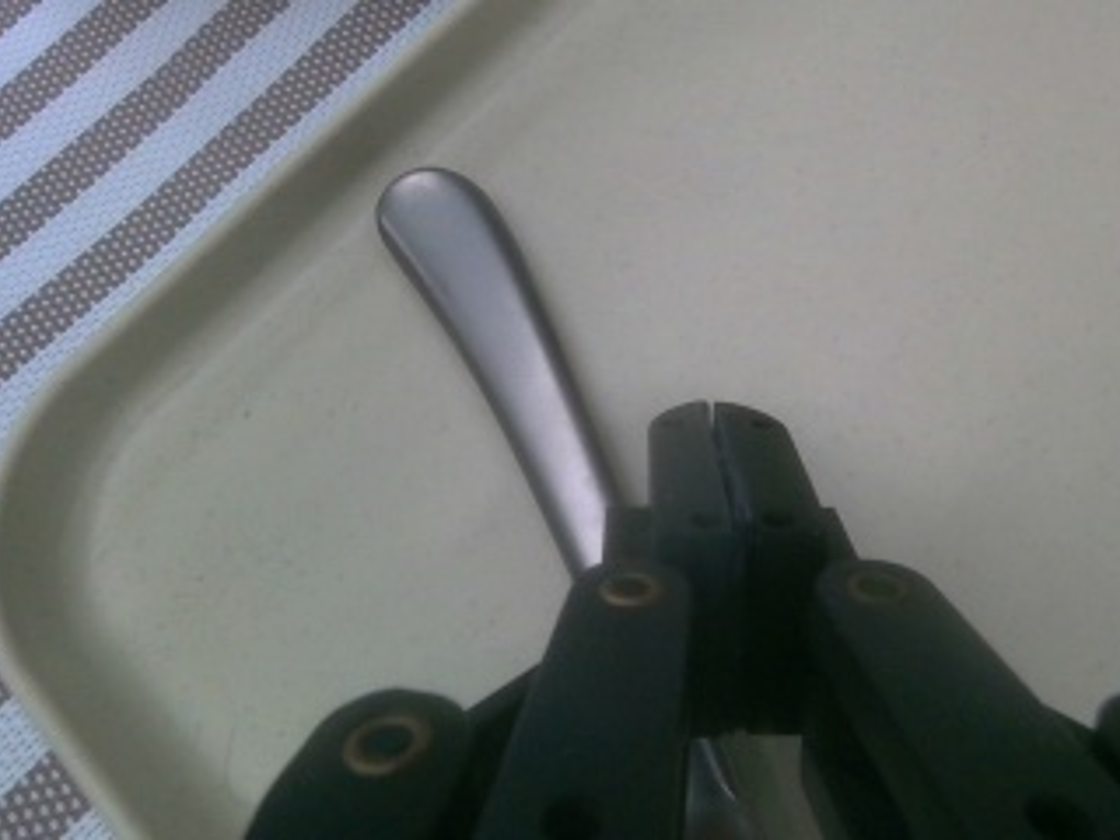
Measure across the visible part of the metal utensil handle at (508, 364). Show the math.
Actual span ~ 1.5 cm
Endpoints: (476, 383), (555, 338)
Span in the image = sqrt((555 - 476)**2 + (383 - 338)**2) = 91 px
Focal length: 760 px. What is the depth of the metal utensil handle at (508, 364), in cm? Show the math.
Depth = focal length * actual span / span in the image = 760 * 1.5 / 91 = 12.5 cm
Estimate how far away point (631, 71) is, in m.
0.14
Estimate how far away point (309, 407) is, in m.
0.12
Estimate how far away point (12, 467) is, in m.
0.11
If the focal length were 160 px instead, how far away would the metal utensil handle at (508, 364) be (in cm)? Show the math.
Depth = focal length * actual span / span in the image = 160 * 1.5 / 91 = 2.6 cm
